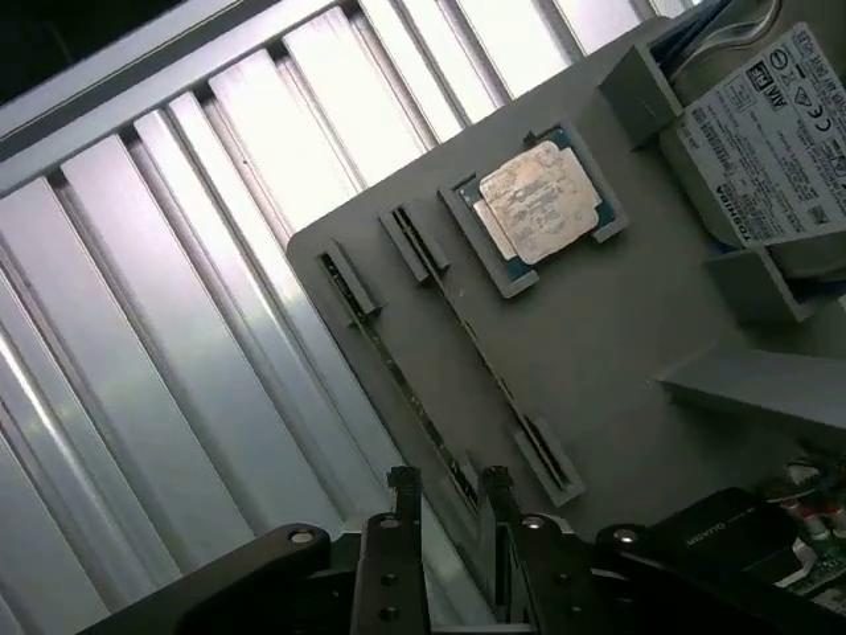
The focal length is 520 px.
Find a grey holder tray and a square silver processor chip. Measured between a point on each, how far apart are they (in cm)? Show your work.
Grey holder tray: pixel (610, 345), depth ~ 23.8 cm
Square silver processor chip: pixel (536, 204), depth ~ 22.3 cm
Offset in the image plane ~ 7.2 cm
Depth offset = 23.8 - 22.3 = 1.5 cm
Distance = sqrt(offset in the image plane**2 + depth offset**2) = sqrt(7.2**2 + 1.5**2) = 7.4 cm
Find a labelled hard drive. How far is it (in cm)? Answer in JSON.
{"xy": [781, 134], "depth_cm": 16.5}
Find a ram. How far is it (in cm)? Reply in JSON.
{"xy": [398, 385], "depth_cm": 24.0}
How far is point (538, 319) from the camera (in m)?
0.24
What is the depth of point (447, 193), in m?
0.23
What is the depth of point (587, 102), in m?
0.24
